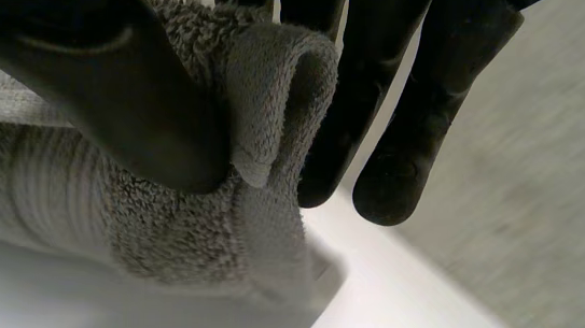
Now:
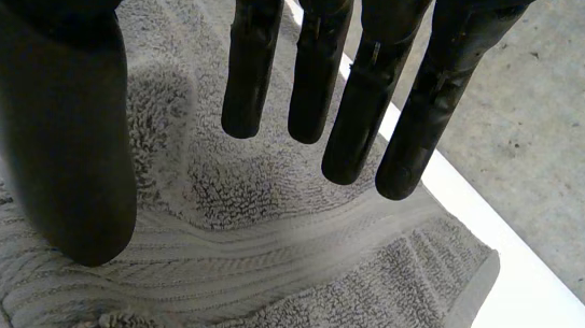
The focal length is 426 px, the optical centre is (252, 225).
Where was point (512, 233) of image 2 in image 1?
[387, 235]
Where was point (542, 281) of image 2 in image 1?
[414, 275]
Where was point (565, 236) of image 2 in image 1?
[430, 229]
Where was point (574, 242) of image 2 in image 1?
[438, 234]
